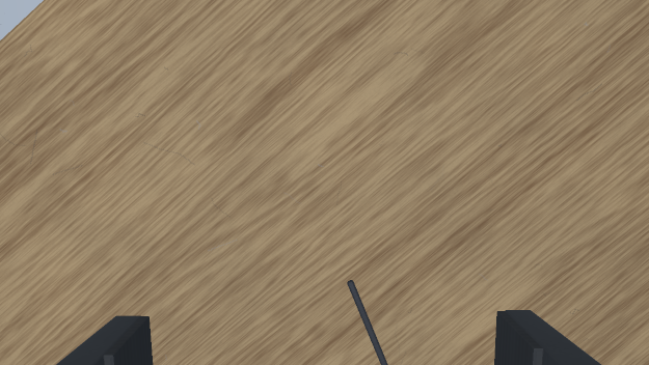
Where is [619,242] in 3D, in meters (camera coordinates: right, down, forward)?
(0.137, 0.028, 0.179)

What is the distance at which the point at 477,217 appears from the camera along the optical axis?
17.5cm

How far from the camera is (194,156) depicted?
6.53 inches

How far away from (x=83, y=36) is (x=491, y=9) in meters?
0.171

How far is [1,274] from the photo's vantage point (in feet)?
0.551

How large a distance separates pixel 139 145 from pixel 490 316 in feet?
0.578

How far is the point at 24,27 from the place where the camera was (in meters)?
0.157

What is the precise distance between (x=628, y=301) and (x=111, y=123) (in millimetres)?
248

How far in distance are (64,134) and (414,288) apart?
16.7 cm

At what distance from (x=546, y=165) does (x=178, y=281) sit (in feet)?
0.568

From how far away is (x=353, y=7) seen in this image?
16.2 cm

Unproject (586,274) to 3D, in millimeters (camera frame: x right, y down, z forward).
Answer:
(122, 43, 180)

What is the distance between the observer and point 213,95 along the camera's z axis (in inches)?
6.43

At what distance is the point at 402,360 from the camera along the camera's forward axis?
0.181 meters

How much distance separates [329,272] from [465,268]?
6.3 centimetres

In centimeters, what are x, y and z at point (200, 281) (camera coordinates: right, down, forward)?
(-5.5, 4.4, 17.2)

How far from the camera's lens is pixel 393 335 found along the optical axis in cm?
18.0

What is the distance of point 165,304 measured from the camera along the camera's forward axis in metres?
0.173
